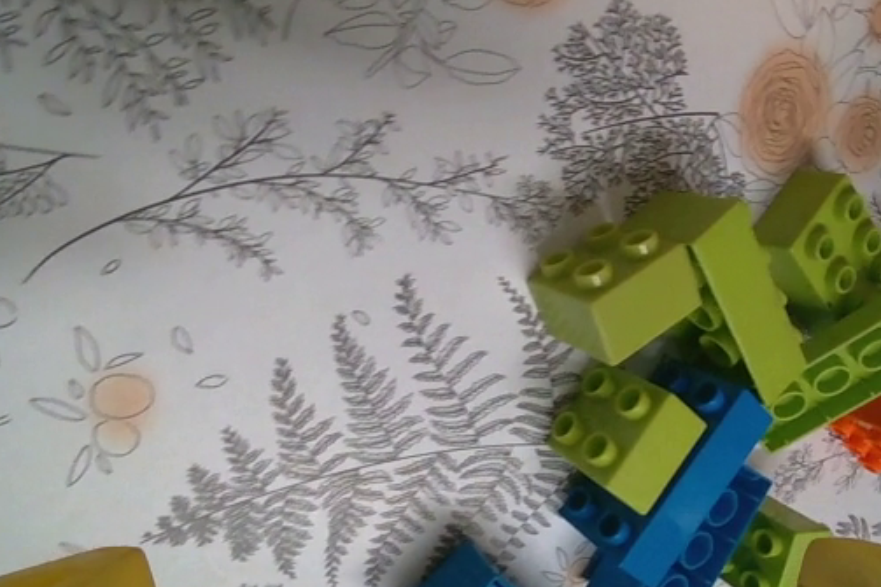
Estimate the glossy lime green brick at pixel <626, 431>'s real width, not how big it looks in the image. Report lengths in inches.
Just about 1.4 in.
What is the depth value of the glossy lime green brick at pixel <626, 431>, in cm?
Approximately 18.8 cm.
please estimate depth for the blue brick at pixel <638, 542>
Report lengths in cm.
Approximately 19.4 cm.
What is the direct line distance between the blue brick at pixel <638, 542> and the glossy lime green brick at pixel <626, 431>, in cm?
Estimated: 3.3 cm.
